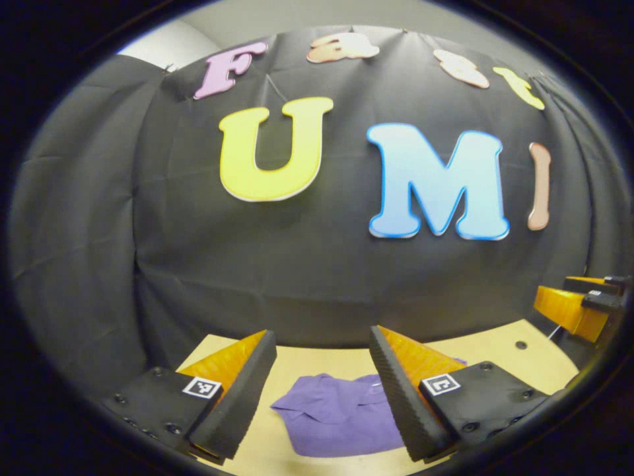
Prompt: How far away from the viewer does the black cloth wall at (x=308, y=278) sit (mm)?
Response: 539 mm

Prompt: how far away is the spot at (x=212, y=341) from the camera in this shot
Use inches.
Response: 22.0 in

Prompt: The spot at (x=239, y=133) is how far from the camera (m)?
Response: 0.559 m

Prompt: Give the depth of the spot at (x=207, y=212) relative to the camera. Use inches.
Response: 23.4 in

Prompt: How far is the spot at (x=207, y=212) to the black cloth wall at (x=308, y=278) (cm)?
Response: 38.8 cm

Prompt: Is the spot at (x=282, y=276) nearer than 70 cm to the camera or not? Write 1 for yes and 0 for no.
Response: 1

